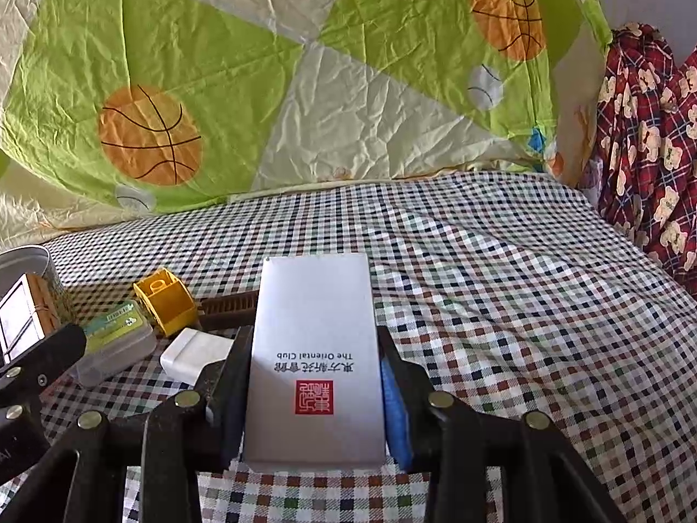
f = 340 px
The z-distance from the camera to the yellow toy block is 23.6cm.
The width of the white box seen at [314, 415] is 3.9cm.
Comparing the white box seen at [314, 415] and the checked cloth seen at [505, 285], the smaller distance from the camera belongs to the white box.
